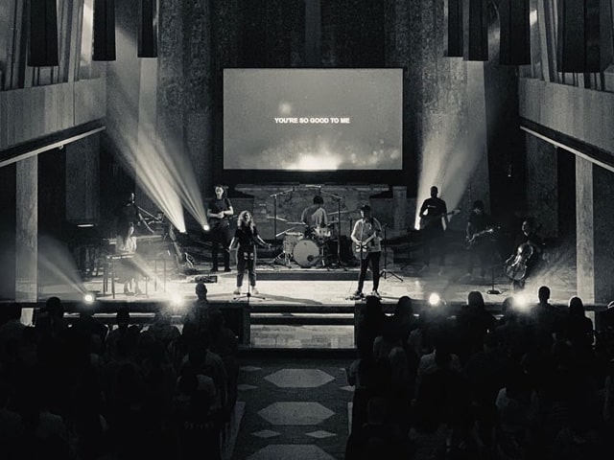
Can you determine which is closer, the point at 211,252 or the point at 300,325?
the point at 300,325

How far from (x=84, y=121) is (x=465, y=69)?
26.0 ft

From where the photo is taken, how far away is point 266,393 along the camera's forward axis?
15844 mm

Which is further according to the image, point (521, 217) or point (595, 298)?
point (521, 217)

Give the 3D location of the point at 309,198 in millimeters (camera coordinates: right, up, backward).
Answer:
(50, 648, -27953)

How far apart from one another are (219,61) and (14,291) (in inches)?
433

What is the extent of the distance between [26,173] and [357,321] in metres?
5.63

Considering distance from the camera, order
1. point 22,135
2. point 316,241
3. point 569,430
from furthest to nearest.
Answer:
point 316,241, point 22,135, point 569,430

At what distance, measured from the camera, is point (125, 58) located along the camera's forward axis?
27.2 meters

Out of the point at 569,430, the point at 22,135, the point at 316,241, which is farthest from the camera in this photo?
the point at 316,241

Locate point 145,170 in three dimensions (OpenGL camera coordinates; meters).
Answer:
(-3.31, 1.23, -27.53)

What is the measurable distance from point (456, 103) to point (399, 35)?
260 cm

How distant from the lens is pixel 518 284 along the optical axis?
21859 millimetres

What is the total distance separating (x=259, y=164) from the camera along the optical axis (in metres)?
28.3

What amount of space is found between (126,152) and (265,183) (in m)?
3.07

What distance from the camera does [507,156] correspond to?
27.5 metres

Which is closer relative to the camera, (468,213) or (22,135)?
(22,135)

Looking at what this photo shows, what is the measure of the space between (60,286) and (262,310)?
475cm

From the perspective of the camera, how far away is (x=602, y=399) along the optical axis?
10367mm

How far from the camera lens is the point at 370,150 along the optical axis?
28281 mm

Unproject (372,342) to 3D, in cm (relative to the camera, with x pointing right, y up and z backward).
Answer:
(59, -101, -1211)

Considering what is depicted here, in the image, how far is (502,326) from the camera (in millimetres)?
12516

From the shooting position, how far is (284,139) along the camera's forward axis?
28.1 metres
